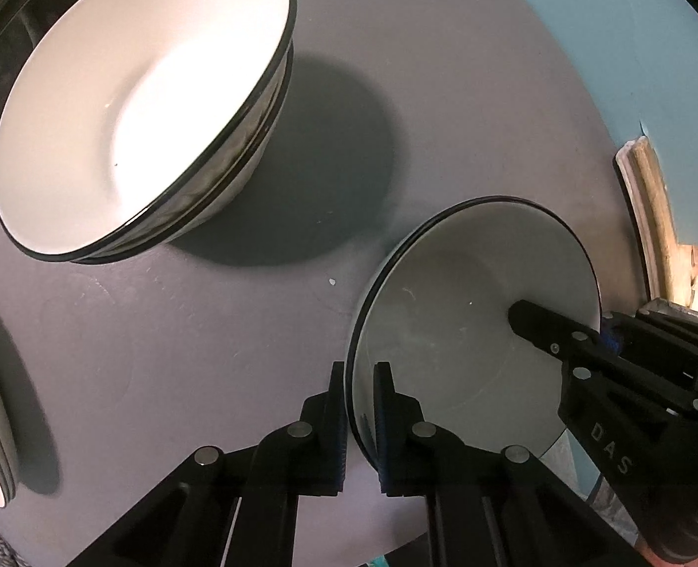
| viewer distance to point (x=577, y=303) (mm) | 104 |
| point (x=142, y=335) depth value (mm) | 121 |
| point (x=204, y=191) camera distance (mm) | 66 |
| estimated depth of point (x=262, y=405) (mm) | 135 |
| camera proximity point (x=483, y=478) vs point (x=228, y=274) | point (x=483, y=478) |
| distance camera to point (x=501, y=309) (mm) | 138 |
| straight-line distance point (x=228, y=274) to point (x=577, y=303) (mm) | 155 |
